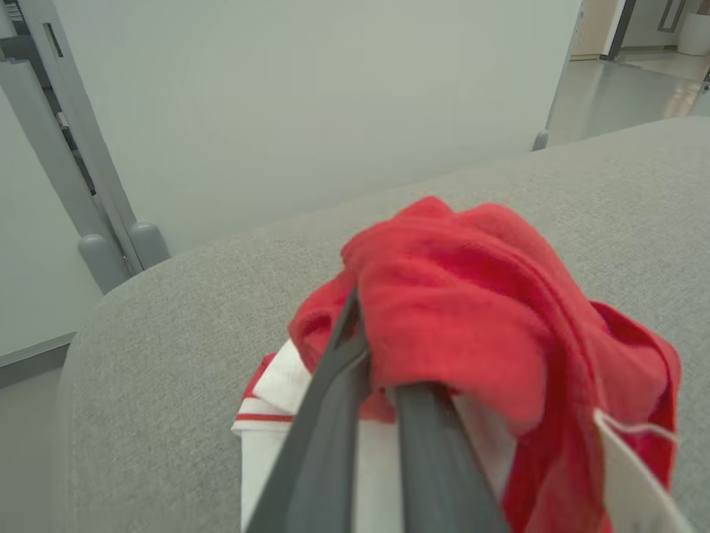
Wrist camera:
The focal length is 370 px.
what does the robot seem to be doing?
gripping a piece of cloth or clothing
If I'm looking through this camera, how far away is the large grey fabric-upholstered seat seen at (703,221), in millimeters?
304 mm.
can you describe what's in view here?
a dark two-fingered gripper is holding a bunched-up red and white piece of fabric over a grey, textured surface with a rounded edge. behind it are pale panels with grey edges and rounded feet. a shiny floor and part of a white planter-like container show in the top right.
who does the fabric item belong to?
can't tell from the photo
